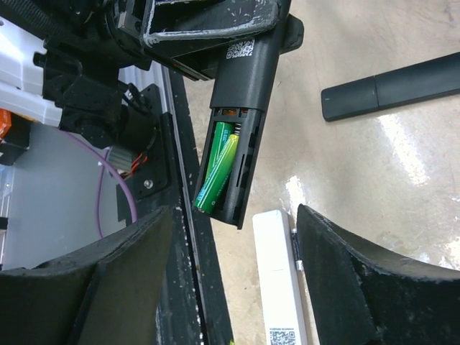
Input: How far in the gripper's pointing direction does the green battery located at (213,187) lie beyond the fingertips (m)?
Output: 0.008 m
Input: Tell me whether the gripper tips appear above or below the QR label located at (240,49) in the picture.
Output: below
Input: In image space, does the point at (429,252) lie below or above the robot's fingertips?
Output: below
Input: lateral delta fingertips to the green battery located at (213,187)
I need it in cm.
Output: left 1.0 cm
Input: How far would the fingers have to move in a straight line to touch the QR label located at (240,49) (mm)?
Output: 85 mm
